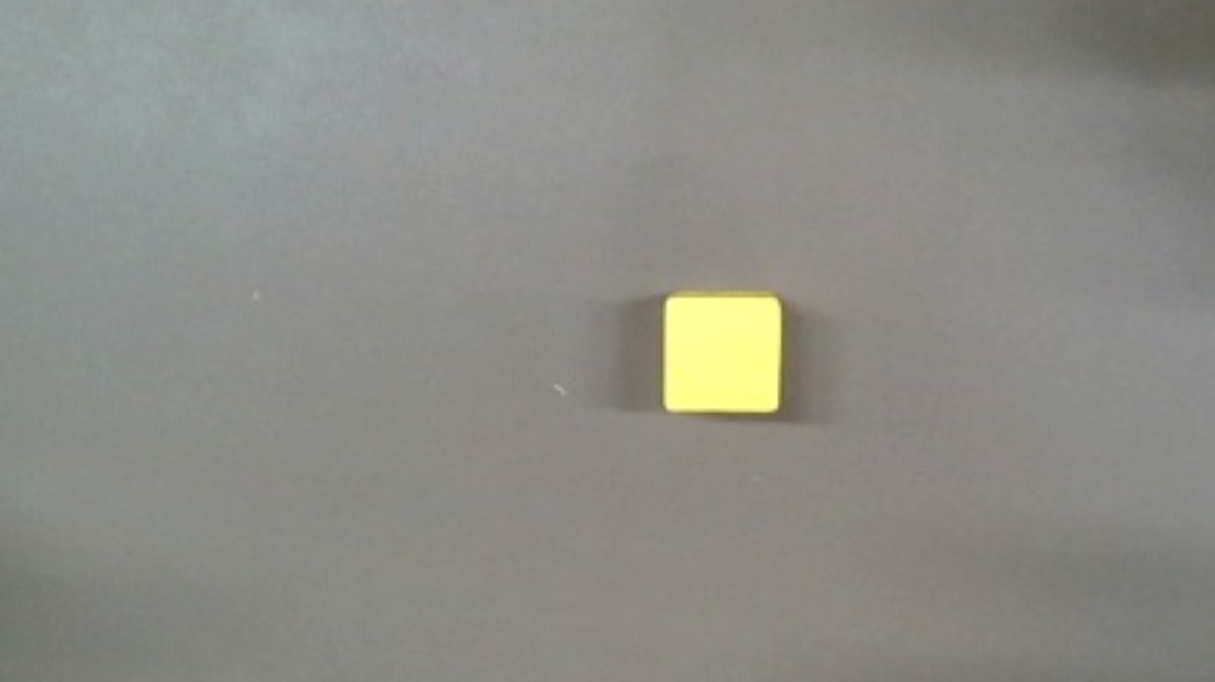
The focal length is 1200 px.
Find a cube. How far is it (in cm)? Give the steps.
Pixel: (717, 354)
Opposite edges: (664, 353), (782, 353)
Size in pixels = 782 - 664 = 118 px
Physical size: about 5.1 cm
Distance = focal length * physical size / size in pixels = 1200 * 5.1 / 118 = 51.9 cm
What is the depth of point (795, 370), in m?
0.57
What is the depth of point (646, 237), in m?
0.56
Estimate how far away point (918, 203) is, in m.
0.56
